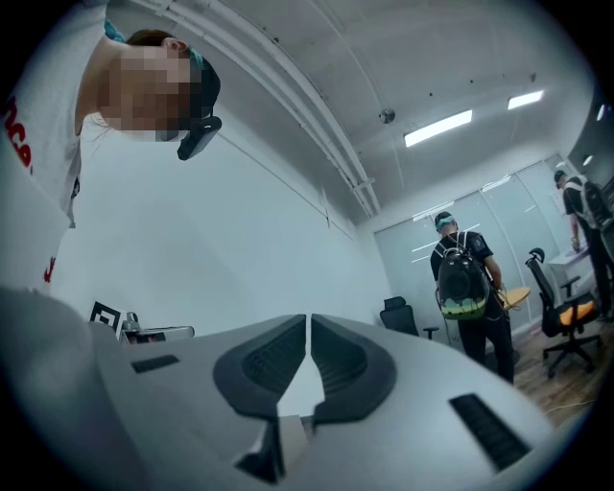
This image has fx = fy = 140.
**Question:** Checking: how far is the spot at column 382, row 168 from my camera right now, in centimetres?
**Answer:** around 245.8 cm

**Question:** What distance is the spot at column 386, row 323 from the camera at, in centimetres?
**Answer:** around 160.4 cm

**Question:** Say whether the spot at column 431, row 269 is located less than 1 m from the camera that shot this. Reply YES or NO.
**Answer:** NO

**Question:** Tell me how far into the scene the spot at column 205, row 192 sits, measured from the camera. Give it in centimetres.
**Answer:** around 56.4 cm

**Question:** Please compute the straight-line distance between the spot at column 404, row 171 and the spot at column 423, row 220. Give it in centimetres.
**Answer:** around 105.8 cm

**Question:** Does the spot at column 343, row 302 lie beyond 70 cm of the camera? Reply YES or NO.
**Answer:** YES

